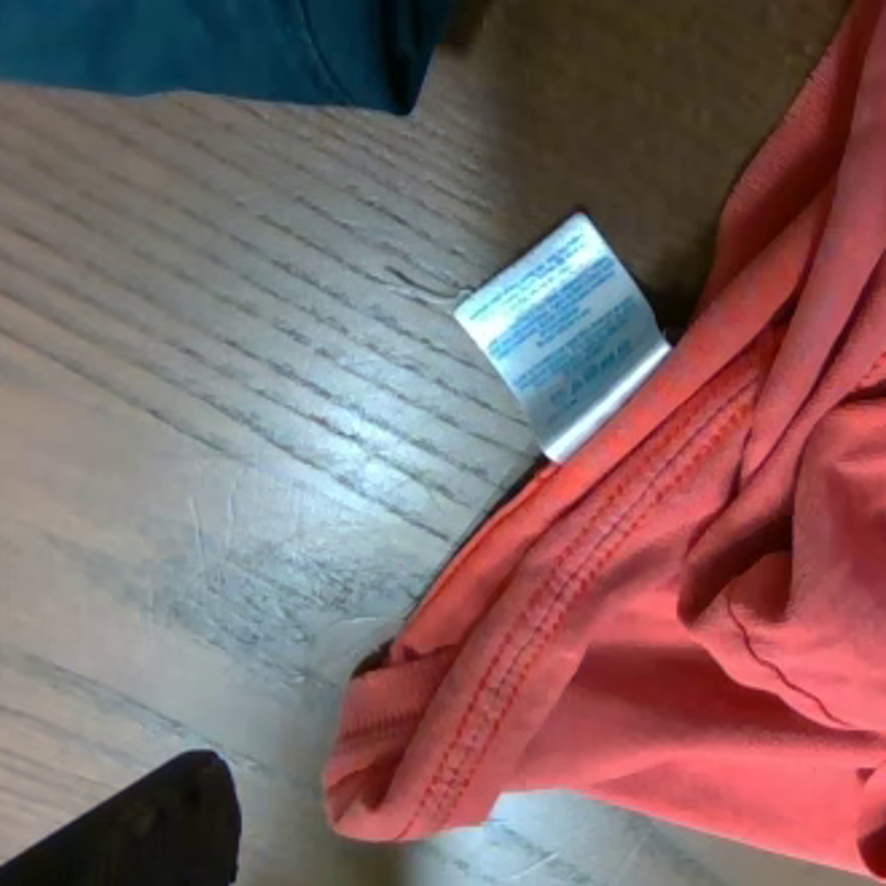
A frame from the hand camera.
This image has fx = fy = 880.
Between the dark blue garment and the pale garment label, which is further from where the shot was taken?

the pale garment label

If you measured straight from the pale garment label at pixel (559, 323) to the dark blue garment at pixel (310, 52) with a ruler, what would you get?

67 mm

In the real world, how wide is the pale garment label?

31 mm

